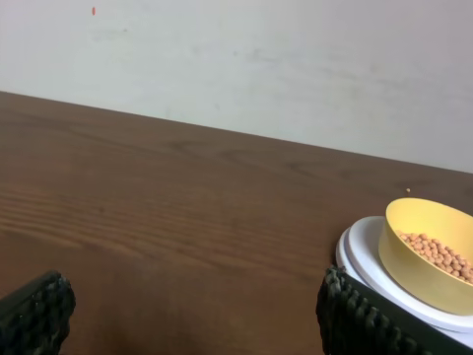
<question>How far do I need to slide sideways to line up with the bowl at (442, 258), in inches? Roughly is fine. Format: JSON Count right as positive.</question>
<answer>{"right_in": 10}</answer>
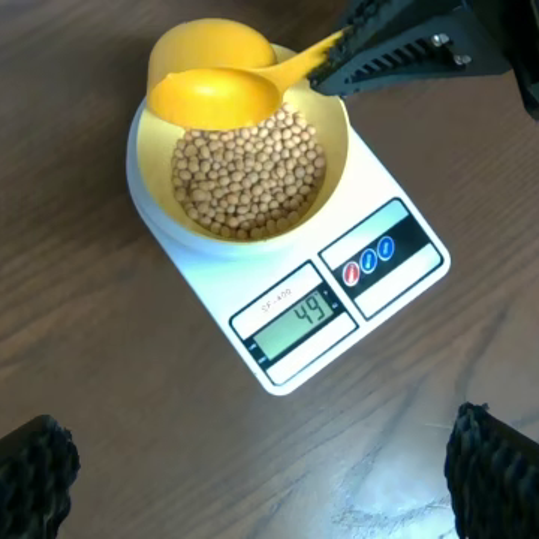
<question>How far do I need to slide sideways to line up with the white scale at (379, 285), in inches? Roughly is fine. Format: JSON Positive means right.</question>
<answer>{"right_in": 3}</answer>
